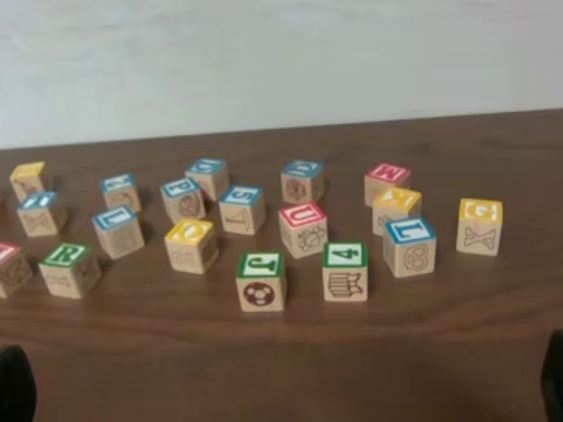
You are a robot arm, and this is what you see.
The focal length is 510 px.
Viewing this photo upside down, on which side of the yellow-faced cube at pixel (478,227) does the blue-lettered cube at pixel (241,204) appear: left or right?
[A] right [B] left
A
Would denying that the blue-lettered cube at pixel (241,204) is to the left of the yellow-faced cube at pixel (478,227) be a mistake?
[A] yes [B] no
A
